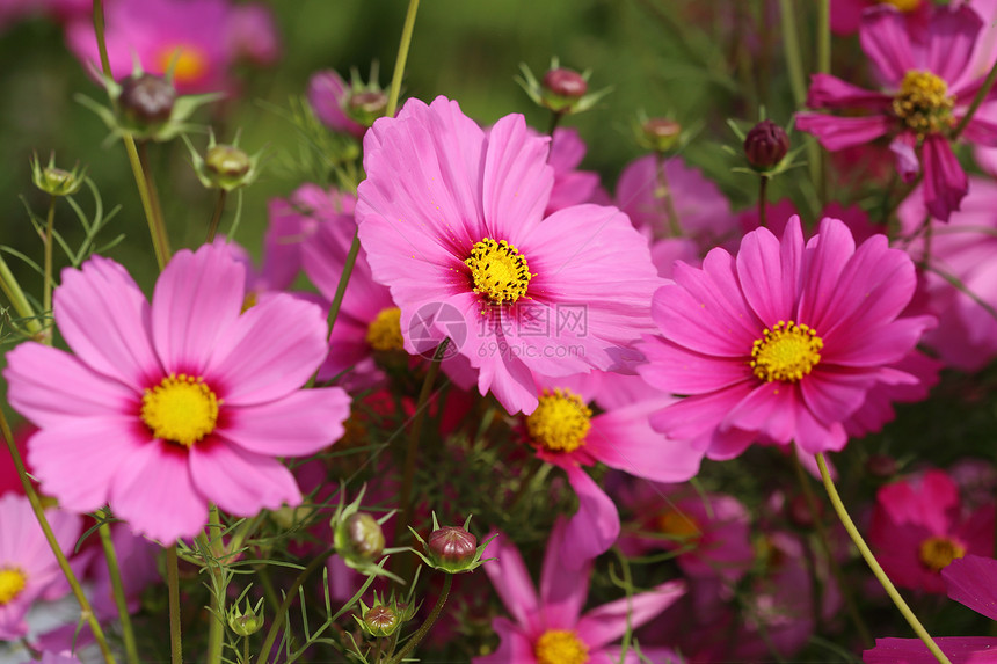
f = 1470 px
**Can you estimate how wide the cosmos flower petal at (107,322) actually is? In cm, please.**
Width-wise, the cosmos flower petal at (107,322) comes in at 1.9 cm.

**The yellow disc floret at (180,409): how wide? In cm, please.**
A gripper closing on the yellow disc floret at (180,409) needs an opening of about 1.6 cm.

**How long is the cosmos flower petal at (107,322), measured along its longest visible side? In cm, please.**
Physically, the cosmos flower petal at (107,322) is about 2.9 cm in length.

